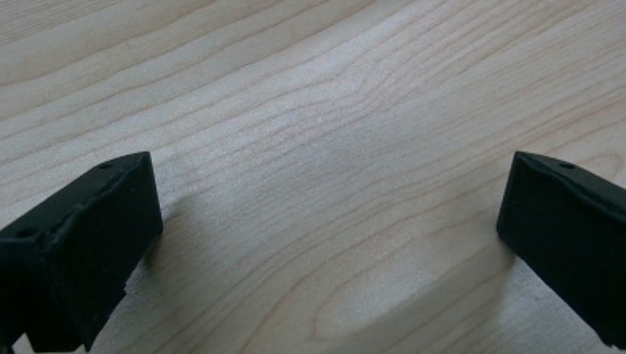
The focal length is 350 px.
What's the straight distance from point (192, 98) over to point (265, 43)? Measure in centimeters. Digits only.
3.2
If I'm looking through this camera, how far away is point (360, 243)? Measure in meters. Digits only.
0.098
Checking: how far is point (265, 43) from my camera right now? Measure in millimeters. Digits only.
121
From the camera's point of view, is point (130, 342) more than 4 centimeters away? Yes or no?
Yes
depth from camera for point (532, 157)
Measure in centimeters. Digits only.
7.9
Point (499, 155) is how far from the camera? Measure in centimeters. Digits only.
10.9
